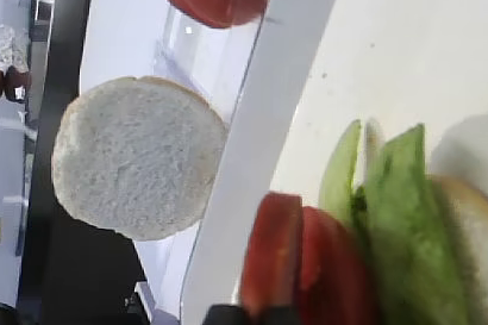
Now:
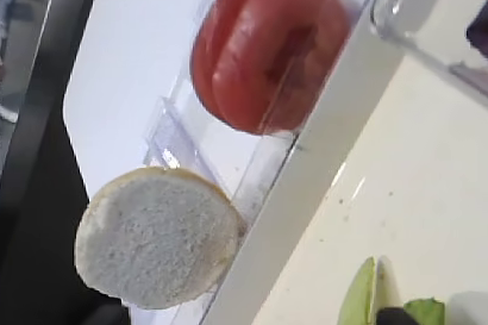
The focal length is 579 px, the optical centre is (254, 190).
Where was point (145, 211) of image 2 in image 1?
[121, 125]
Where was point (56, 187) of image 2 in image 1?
hidden
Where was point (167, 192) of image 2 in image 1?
[140, 101]
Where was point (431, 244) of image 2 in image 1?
[417, 84]
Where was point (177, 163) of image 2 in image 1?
hidden
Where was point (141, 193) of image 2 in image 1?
[112, 104]
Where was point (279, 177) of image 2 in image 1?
[252, 59]
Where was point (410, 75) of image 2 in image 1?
out of view
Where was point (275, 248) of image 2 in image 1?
[262, 146]
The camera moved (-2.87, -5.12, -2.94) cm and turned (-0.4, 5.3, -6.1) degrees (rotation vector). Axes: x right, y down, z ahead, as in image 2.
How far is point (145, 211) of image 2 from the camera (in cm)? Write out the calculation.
In image 1: (121, 125)
Lens distortion: small
Corrected for the turn = (121, 125) rotated by (0.4, -5.3, 6.1) degrees = (71, 102)
Parallax in y = 102 - 211 = -109 px
Pixels from centre = 102 - 190 = -88 px
Depth = (focal length × move down - pixels from centre × move ahead) / parallax = (579 × (-5.12) - (-88) × (-2.94)) / (-109) = (-2964.48 - 258.72) / (-109) = -3223.2 / (-109) = 29.6 cm
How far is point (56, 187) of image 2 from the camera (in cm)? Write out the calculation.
In image 1: hidden, so can't triangulate
Estimated depth ≈ 87.9 cm
